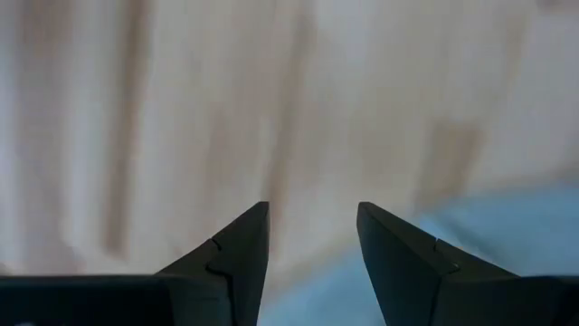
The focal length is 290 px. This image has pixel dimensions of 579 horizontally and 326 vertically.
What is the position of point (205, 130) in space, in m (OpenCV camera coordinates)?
(-0.055, -0.022, 0.186)

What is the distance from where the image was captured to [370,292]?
7.67 inches

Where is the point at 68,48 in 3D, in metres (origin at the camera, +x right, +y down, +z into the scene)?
(-0.142, -0.074, 0.184)

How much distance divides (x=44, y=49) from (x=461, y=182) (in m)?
0.277

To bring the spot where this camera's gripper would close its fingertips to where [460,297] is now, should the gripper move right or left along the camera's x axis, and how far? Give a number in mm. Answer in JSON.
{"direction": "right", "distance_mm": 21}

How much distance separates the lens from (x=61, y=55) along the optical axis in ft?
0.606

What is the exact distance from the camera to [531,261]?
186 mm

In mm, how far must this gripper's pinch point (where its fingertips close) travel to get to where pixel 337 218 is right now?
83

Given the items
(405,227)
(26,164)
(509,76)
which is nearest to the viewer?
(405,227)

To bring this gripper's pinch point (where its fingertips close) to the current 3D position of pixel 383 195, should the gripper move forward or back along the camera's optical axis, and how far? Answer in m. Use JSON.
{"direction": "forward", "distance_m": 0.076}

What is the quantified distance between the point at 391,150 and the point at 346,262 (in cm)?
7.8

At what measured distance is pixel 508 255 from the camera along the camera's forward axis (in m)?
0.186

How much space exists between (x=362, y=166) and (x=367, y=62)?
6.2 cm

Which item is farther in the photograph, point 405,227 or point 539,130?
point 539,130

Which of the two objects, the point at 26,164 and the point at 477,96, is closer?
the point at 477,96

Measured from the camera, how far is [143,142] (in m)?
0.190

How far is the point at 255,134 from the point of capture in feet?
0.607

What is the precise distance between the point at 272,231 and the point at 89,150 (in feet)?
0.436

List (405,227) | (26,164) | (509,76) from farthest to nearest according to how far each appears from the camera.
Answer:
(26,164) → (509,76) → (405,227)

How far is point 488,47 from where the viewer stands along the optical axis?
0.170m

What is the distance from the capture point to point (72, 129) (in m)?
0.191

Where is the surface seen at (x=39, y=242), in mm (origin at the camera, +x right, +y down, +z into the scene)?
(-177, 54, 203)

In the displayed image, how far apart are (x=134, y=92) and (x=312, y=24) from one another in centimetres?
11.9

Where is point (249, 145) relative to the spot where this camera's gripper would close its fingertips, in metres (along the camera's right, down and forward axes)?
(-0.037, -0.032, 0.077)

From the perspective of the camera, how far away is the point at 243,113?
0.602ft

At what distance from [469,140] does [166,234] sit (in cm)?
20.4
